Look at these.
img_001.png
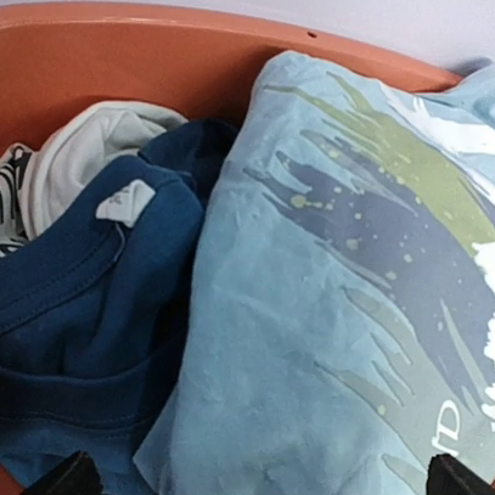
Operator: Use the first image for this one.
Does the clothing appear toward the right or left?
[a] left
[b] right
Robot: [b]
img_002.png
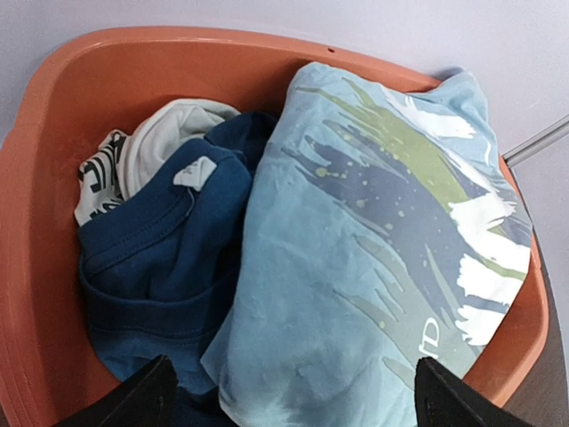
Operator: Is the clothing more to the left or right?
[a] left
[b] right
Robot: [b]
